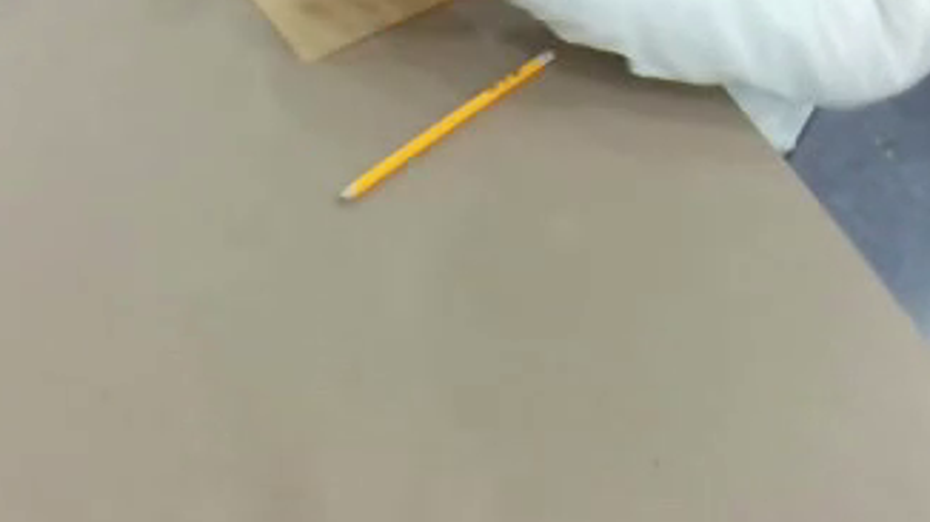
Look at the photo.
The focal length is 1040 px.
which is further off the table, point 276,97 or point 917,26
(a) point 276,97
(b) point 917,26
b
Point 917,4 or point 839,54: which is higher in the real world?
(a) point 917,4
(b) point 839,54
a
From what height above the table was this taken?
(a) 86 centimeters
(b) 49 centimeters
b
